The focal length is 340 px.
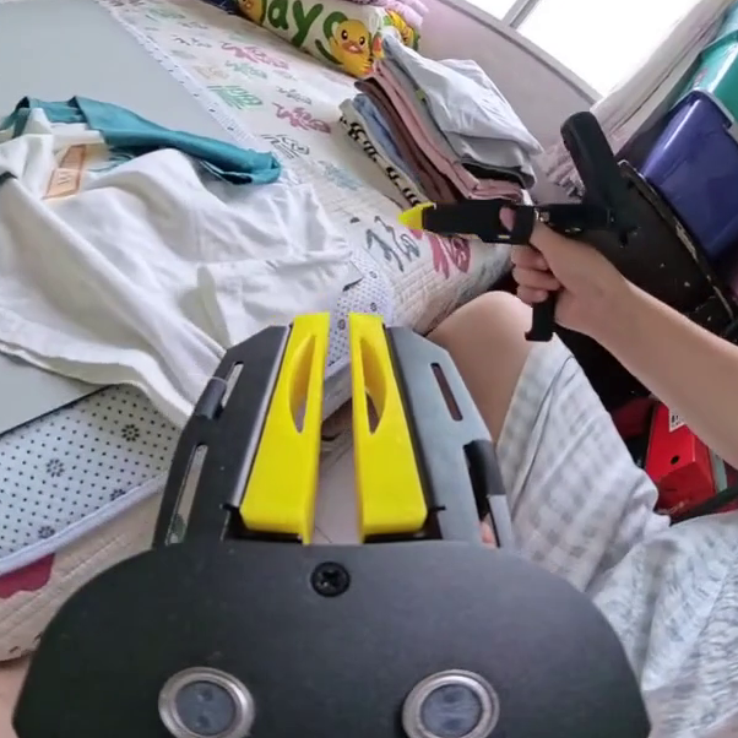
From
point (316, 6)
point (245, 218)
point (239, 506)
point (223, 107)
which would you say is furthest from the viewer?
point (316, 6)

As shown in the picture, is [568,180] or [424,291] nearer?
[424,291]

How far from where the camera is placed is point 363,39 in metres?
0.934

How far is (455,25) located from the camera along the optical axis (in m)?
1.154

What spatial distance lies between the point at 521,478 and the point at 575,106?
1.708 m

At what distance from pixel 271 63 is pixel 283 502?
1159 millimetres

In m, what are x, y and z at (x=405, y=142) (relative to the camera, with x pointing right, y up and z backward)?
(0.083, 0.458, -0.604)

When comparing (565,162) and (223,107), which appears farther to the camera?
(565,162)

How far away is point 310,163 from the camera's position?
1.611 ft

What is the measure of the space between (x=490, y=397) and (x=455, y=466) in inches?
14.40

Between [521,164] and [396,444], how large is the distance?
0.804m

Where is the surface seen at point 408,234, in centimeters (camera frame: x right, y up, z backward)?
(6.7, 21.3, -52.3)

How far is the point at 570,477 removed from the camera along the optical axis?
0.335 meters

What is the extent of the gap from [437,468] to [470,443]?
1.2 cm

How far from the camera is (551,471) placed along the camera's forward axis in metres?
0.346

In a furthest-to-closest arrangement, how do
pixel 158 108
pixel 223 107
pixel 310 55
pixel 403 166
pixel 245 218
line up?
pixel 310 55 → pixel 403 166 → pixel 223 107 → pixel 158 108 → pixel 245 218

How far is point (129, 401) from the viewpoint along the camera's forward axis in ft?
0.630

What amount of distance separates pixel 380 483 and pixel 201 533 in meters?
0.038

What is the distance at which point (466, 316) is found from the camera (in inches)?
18.36

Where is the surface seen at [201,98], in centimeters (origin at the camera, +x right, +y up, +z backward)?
(-29.1, 46.3, -42.9)

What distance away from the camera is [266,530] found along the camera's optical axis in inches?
2.58

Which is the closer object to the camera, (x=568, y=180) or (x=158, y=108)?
(x=158, y=108)

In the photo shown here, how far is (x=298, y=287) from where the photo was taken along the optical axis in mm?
297
